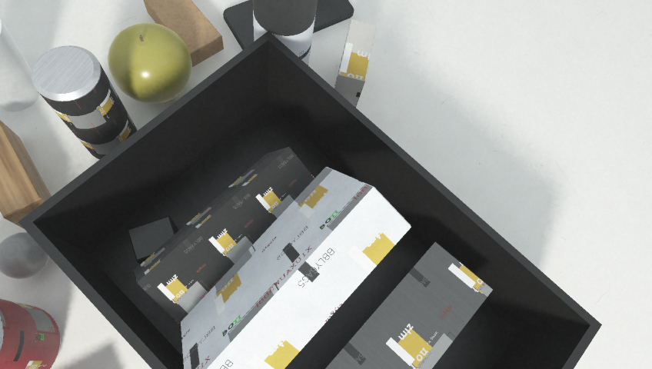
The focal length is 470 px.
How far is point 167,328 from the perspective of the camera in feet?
1.470

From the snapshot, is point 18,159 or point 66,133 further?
point 66,133

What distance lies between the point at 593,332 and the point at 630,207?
0.817 ft

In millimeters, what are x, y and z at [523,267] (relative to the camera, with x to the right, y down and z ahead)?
(163, 68, 389)

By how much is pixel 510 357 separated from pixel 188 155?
14.72 inches

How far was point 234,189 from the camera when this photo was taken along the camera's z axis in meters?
0.419

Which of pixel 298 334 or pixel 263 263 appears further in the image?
pixel 263 263

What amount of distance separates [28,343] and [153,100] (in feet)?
0.823

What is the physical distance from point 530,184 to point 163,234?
409 mm

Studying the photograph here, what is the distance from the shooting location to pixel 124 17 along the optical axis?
1.848 ft

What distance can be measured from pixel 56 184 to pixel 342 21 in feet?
1.246

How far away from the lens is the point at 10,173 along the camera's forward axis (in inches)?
17.31

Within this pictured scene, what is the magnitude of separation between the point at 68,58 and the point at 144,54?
0.283 feet

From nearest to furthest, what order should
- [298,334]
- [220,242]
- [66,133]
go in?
[298,334] < [220,242] < [66,133]

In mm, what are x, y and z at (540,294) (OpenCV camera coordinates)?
(182, 93, 400)

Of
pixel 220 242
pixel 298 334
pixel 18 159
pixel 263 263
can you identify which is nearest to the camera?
pixel 298 334

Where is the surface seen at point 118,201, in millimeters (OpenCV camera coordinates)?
(-191, 16, 434)

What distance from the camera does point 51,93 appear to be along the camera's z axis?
376mm

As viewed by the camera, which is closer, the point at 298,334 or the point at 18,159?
the point at 298,334

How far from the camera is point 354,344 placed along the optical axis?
1.225 feet

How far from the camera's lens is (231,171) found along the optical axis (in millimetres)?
510

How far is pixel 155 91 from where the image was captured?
482mm

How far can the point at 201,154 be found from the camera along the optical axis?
502mm
